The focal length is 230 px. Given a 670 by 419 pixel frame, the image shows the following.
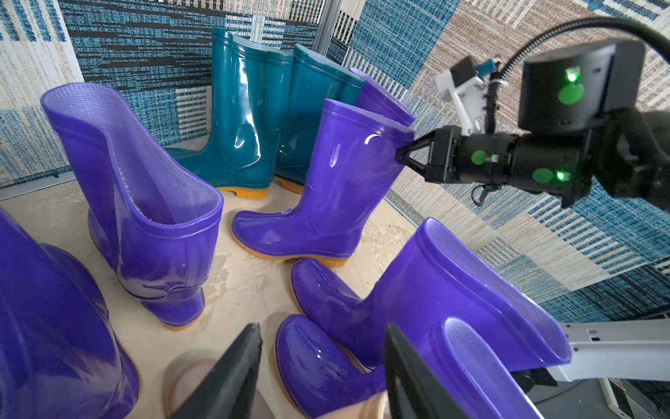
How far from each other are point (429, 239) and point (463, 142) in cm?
13.0

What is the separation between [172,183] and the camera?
0.173 m

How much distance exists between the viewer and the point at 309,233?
1.471ft

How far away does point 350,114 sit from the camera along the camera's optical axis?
1.080 ft

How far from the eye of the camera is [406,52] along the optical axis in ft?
1.951

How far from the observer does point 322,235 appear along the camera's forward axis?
0.449 m

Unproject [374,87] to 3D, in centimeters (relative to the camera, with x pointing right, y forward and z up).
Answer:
(9.7, 45.4, 21.0)

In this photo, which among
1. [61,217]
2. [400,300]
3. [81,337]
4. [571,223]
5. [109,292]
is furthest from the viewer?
[571,223]

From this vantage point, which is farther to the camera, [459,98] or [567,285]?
[567,285]

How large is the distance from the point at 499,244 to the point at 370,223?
36.9cm

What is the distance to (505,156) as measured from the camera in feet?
0.839

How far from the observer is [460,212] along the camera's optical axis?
0.676m

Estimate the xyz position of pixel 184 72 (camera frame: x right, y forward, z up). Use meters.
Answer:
(-0.287, 0.483, 0.253)

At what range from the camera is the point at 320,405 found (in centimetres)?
30.5

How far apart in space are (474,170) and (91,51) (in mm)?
577

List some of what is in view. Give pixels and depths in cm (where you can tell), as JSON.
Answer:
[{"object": "tall purple boot", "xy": [337, 189], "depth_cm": 39.2}, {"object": "open-topped purple boot", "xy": [145, 203]}, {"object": "floor", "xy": [246, 290], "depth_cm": 40.1}]

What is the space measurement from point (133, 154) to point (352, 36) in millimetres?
671

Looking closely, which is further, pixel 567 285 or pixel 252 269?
pixel 567 285
